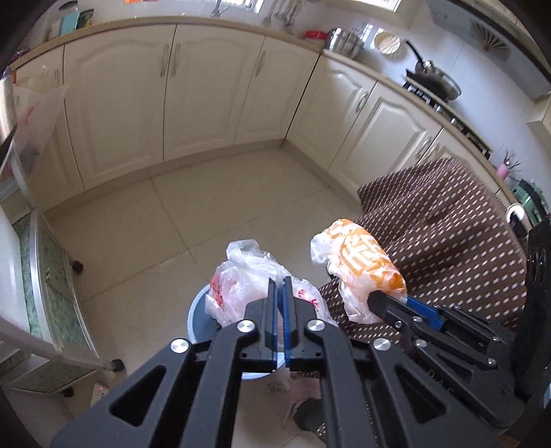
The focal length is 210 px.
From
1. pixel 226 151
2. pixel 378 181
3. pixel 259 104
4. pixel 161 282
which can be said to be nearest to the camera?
pixel 378 181

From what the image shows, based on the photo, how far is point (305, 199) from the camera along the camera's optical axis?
1189 millimetres

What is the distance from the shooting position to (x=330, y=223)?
113.1 centimetres

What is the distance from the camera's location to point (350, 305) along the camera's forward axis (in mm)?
163

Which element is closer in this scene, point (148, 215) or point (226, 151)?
point (148, 215)

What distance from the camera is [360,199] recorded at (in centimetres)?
53.8

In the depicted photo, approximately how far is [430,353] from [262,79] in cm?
117.6

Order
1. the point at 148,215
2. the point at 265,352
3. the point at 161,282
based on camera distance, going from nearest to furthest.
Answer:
the point at 265,352, the point at 161,282, the point at 148,215

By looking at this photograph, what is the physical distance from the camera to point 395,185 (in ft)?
1.440

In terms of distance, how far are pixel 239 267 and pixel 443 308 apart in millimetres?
162

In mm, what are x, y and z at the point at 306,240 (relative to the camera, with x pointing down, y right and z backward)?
(48, 138, -1002)

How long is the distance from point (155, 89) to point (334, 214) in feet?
3.608

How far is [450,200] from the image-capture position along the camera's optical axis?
214mm

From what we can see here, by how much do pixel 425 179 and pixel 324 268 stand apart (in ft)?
2.215

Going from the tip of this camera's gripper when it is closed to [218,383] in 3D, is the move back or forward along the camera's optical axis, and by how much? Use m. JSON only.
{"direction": "back", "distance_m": 0.081}

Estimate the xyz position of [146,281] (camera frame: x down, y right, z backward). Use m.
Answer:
(0.184, -0.466, -0.636)

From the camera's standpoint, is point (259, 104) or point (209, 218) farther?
point (259, 104)

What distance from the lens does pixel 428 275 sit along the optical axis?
212 millimetres

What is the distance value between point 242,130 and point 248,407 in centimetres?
129.1

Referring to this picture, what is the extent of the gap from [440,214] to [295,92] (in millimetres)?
1216

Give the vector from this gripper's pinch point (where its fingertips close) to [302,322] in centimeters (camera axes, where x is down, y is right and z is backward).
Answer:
(0.6, 1.1, 4.4)

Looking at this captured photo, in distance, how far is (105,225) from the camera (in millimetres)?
687

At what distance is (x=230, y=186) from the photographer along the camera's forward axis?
1.062m

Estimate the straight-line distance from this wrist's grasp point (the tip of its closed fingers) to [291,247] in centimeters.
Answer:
81.6

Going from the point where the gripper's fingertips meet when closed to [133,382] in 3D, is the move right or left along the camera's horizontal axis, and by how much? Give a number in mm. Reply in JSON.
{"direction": "left", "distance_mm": 45}

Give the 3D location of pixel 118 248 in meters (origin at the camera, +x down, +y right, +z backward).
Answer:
(0.075, -0.623, -0.661)

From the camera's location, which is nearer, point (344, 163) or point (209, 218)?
point (209, 218)
